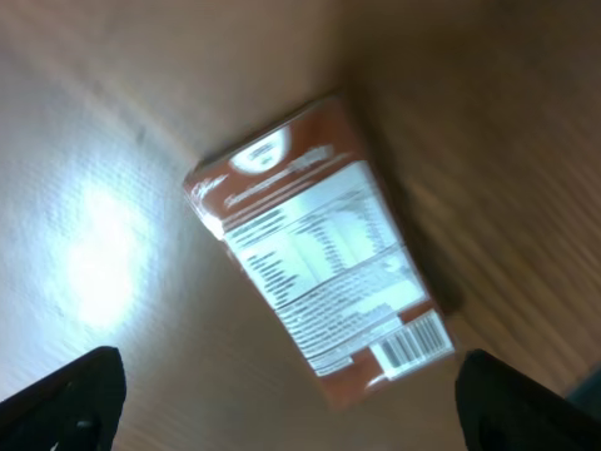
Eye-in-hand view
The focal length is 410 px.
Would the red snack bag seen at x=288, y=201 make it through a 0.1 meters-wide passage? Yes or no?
Yes.
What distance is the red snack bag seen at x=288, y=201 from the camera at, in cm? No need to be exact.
18
